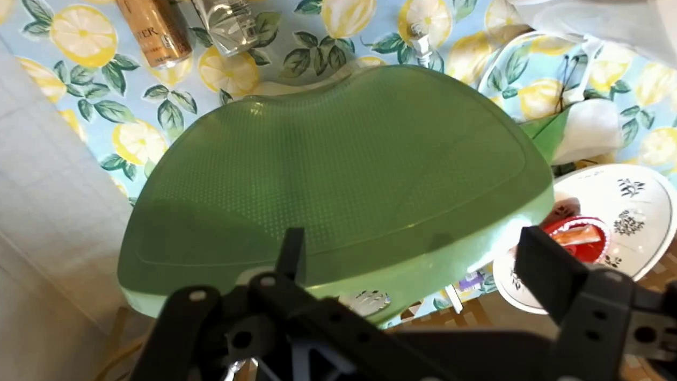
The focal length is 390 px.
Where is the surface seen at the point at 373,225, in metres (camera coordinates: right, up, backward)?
(0.019, -0.019, -0.214)

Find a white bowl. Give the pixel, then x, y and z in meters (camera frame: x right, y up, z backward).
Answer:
[646,212], at (0.560, -0.040, -0.715)

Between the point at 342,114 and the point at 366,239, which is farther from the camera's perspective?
the point at 342,114

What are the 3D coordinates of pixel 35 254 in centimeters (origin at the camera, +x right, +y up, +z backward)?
(-122.8, -26.1, -159.8)

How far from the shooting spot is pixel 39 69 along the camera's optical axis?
1.768 ft

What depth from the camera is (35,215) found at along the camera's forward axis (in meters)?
1.508

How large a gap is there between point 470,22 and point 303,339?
1.909 ft

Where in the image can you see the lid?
[337,169]

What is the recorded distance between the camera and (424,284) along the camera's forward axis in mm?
214

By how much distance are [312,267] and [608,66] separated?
641 millimetres

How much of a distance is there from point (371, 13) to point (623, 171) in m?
0.493

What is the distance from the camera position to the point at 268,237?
0.217 meters

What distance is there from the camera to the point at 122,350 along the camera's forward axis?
4.758 feet

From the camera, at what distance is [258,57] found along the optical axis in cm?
56.0

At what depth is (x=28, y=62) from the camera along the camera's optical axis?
0.534 m

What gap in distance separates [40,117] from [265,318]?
62.67 inches

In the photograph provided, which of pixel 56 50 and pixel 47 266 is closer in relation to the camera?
pixel 56 50

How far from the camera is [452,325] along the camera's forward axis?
1.040 meters

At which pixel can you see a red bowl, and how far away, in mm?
[589, 253], 723 mm

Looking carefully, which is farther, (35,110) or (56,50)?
(35,110)
